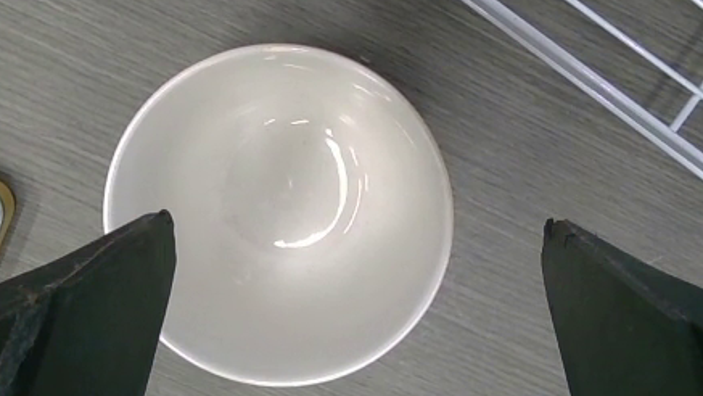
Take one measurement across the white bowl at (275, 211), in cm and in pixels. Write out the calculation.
True size ≈ 11.5 cm
Opposite edges: (205, 60), (363, 367)
Size in pixels = sqrt((363 - 205)^2 + (367 - 60)^2) = 345 px
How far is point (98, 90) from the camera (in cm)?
26.4
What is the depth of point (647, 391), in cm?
9.4
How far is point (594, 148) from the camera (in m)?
0.272
